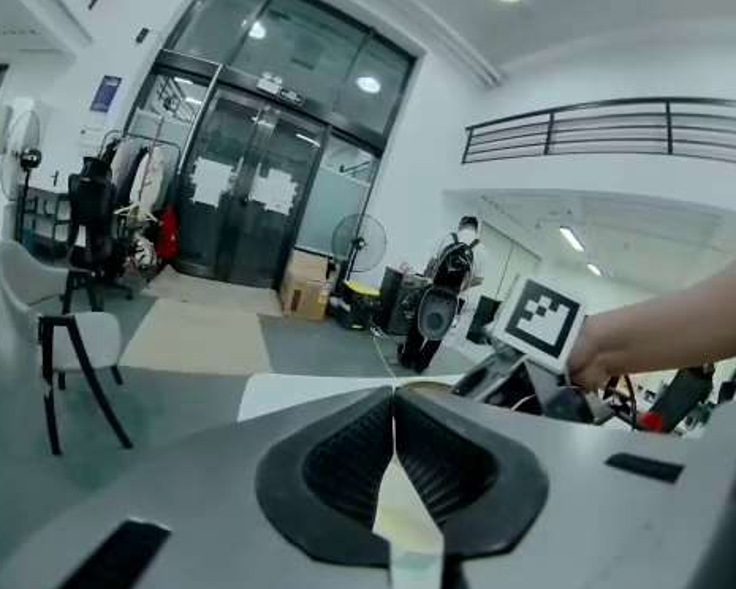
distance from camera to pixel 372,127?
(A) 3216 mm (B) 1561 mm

(A) 3216 mm

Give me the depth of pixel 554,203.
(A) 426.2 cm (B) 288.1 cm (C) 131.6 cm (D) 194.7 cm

(B) 288.1 cm

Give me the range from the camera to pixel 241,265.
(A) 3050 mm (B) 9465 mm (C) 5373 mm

(A) 3050 mm

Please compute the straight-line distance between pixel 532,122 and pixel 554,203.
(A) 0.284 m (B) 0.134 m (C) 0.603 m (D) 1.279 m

(D) 1.279 m

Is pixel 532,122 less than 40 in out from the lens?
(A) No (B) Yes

(A) No

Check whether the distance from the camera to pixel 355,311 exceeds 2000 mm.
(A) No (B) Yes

(B) Yes

